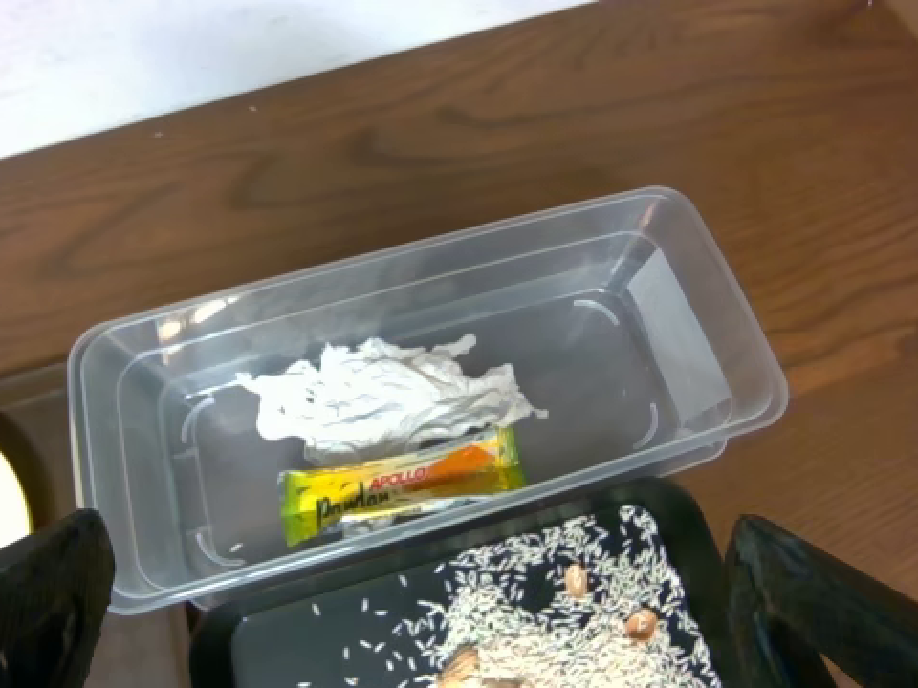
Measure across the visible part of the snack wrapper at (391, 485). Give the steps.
Real size ≈ 13.3 cm
Endpoints: (281, 510), (516, 457)
Apparent size = √((516 − 281)² + (510 − 457)²) = 241 px
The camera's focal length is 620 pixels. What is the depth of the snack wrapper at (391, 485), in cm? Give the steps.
Depth = focal length × real size / apparent size = 620 × 13.3 / 241 = 34.2 cm
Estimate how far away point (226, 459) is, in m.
0.37
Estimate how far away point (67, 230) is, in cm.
43.6
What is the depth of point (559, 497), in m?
0.36
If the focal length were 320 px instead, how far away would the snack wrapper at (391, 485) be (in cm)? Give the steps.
Depth = focal length × real size / apparent size = 320 × 13.3 / 241 = 17.7 cm
